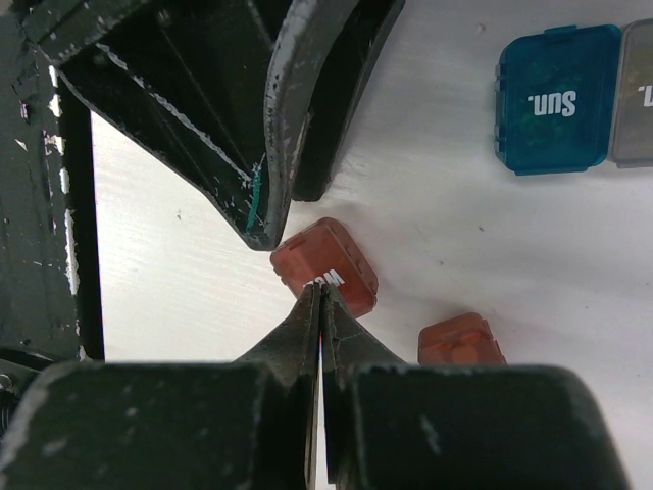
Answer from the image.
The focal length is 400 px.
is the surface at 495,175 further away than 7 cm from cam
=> Yes
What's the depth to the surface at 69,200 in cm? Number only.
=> 18.9
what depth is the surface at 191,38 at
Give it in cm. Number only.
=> 8.9
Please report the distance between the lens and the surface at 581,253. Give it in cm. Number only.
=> 14.9
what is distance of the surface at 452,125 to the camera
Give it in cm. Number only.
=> 14.3
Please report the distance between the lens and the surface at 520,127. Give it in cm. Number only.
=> 11.8
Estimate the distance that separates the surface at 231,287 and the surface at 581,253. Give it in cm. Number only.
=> 14.7
